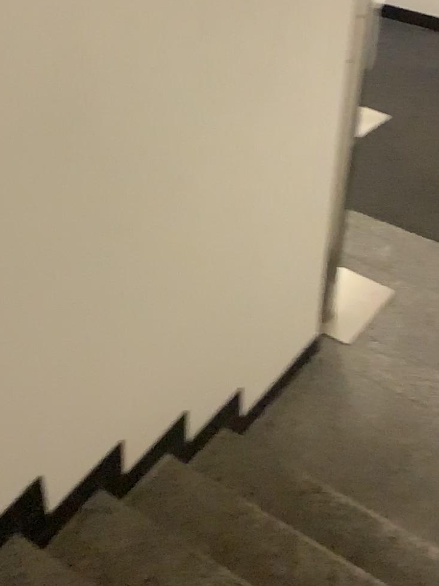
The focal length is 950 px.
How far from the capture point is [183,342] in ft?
9.01

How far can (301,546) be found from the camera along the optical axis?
8.80 ft

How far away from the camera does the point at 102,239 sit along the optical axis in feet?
7.08

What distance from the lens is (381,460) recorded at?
3.29 meters

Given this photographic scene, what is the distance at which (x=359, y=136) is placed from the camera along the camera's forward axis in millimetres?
4926

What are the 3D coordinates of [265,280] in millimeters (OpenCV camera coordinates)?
(144, -42, 3040)

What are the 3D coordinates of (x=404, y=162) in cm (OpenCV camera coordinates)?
(92, -65, 472)

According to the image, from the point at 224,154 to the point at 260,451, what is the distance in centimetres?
116

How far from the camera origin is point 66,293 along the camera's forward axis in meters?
2.12

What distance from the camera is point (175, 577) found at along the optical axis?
2424 mm

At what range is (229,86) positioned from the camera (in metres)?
2.34

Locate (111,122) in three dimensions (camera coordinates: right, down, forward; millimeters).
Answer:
(-228, -360, 1991)

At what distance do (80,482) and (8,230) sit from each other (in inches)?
32.9

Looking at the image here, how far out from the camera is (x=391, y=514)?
10.2 ft
